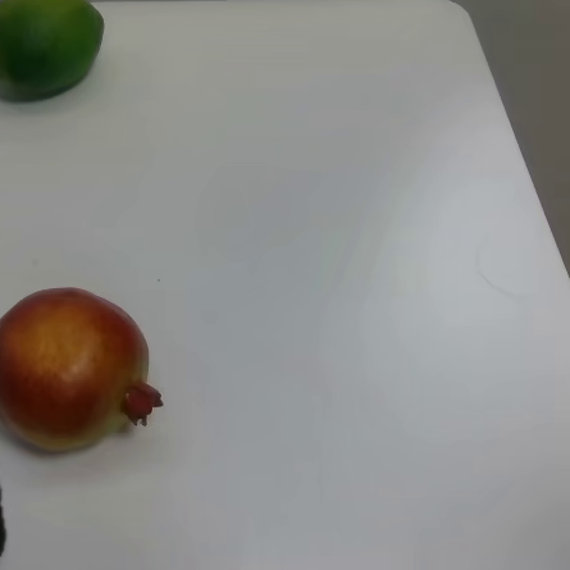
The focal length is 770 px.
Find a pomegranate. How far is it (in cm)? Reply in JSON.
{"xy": [67, 368], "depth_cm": 33.7}
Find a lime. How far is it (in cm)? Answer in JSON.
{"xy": [41, 40], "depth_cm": 50.2}
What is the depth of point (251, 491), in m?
0.363
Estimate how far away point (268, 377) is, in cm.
40.3
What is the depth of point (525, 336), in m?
0.414
